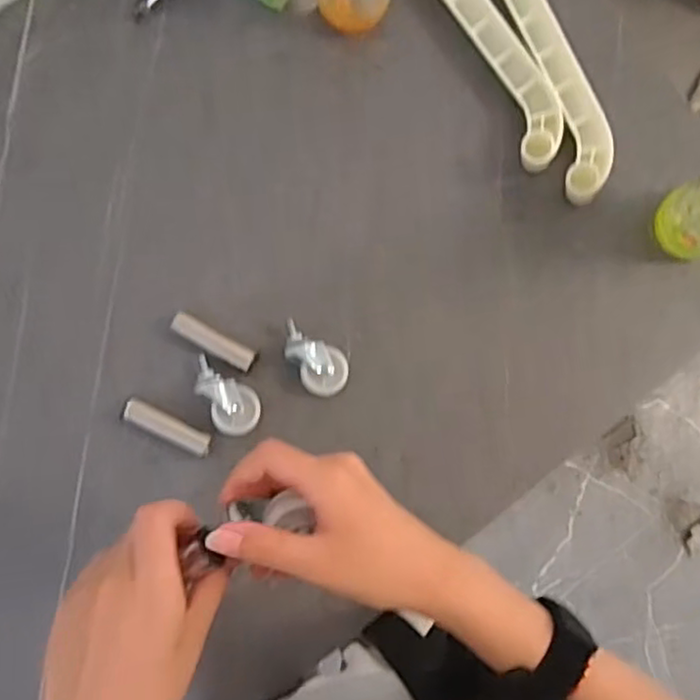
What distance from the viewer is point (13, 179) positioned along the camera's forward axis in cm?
58.4

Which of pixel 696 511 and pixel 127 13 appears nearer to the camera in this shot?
pixel 127 13

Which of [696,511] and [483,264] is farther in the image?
[696,511]

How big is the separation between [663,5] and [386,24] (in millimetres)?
547

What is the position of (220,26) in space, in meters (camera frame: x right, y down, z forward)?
(-0.111, -0.279, 0.617)

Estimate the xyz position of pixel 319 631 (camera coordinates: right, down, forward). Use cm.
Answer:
(-2.5, 24.0, 56.4)

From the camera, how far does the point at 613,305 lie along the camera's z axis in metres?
0.60

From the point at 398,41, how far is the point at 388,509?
1.485 ft

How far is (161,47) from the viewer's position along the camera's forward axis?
1.995ft

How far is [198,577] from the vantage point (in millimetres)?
351

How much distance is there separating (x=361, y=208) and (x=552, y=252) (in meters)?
0.17

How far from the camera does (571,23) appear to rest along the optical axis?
2.104ft

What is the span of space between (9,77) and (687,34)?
86.0 centimetres

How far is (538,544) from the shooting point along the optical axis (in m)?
1.30

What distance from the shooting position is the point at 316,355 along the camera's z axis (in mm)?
557

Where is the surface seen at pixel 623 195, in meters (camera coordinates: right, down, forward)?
(0.247, -0.137, 0.618)

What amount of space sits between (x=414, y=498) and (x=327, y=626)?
0.13 m

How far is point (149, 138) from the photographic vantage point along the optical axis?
0.60 metres

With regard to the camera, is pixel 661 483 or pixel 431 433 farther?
pixel 661 483

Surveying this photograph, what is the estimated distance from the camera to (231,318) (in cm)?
58.1

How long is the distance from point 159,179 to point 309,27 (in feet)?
0.62
